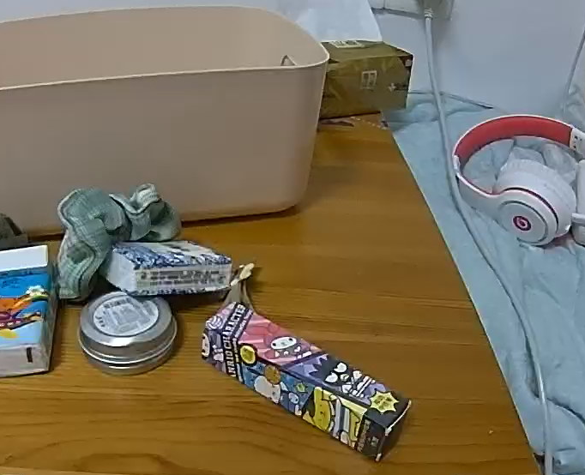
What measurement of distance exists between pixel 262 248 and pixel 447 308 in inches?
5.06

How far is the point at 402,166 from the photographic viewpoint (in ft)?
1.855

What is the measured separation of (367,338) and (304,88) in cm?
16.3

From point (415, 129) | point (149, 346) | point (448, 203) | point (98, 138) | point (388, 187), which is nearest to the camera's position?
point (149, 346)

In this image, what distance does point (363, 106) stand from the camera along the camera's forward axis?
65.5 cm

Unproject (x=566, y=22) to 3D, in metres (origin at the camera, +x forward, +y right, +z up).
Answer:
(0.768, 0.363, 0.294)

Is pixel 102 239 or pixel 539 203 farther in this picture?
pixel 539 203

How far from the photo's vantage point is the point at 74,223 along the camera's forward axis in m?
0.334

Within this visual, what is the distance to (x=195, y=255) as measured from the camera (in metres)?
0.356

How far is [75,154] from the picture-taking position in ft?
1.245

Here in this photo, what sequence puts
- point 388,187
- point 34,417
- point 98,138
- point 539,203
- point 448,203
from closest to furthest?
point 34,417 → point 98,138 → point 388,187 → point 539,203 → point 448,203

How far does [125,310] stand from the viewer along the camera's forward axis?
1.086ft

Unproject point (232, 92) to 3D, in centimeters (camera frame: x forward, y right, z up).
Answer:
(38.8, -3.5, 9.0)

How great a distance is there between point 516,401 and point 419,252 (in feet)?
0.571

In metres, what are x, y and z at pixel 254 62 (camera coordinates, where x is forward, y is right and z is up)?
(0.566, -0.032, 0.159)

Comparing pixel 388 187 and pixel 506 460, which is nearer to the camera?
pixel 506 460

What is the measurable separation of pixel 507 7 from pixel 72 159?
24.12 inches

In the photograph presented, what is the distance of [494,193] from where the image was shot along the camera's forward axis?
61.4cm

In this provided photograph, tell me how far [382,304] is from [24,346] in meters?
0.211

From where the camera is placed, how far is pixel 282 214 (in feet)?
1.544

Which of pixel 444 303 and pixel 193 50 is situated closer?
pixel 444 303

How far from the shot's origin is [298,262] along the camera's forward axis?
1.377 feet

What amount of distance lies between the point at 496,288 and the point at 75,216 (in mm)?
387
